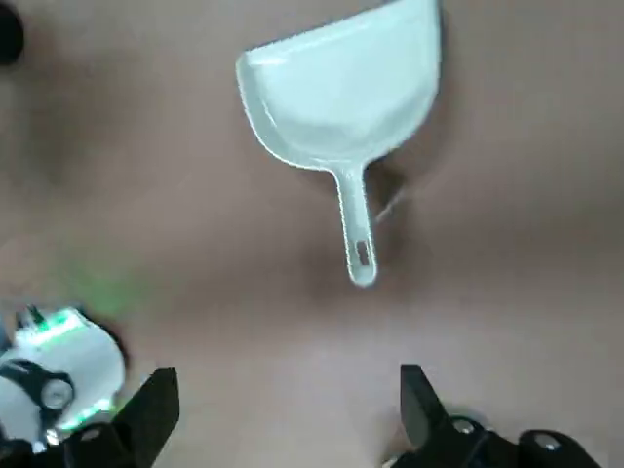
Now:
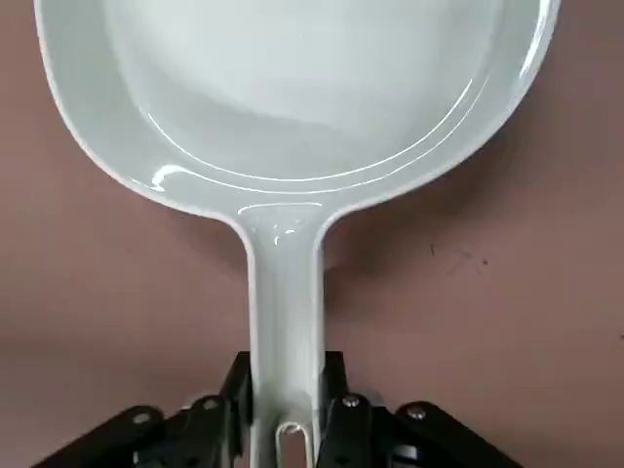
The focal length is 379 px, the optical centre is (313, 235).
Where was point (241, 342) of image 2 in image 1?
[340, 231]
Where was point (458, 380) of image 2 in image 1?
[443, 210]
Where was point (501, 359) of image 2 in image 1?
[458, 192]
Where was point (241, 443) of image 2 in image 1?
on the gripper
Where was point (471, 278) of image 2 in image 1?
[429, 161]
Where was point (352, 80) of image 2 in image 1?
[346, 99]
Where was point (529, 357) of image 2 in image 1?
[470, 186]
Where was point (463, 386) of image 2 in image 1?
[446, 211]
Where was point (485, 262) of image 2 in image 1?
[432, 152]
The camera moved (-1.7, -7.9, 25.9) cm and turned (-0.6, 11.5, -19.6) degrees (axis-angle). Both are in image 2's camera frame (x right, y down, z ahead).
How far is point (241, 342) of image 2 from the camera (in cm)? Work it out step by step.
In image 1: (340, 231)
Lens distortion: small
Without the rotation = (340, 231) rotated by (0.6, -11.5, 19.6) degrees = (266, 223)
Shift in y = 223 − 342 = -119 px
Pixels from centre = 223 − 235 = -12 px
Depth = (focal length × move down − pixels from centre × move ahead) ÷ shift = (379 × (-7.9) − (-12) × 25.9) ÷ (-119) = (-2994.1 − (-310.8)) ÷ (-119) = -2683.3 ÷ (-119) = 22.5 cm
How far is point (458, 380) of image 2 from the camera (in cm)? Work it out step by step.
In image 1: (443, 210)
Lens distortion: small
Without the rotation = (443, 210) rotated by (0.6, -11.5, 19.6) degrees = (365, 238)
Shift in y = 238 − 380 = -142 px
Pixels from centre = 238 − 235 = 3 px
Depth = (focal length × move down − pixels from centre × move ahead) ÷ shift = (379 × (-7.9) − 3 × 25.9) ÷ (-142) = (-2994.1 − 77.7) ÷ (-142) = -3071.8 ÷ (-142) = 21.6 cm
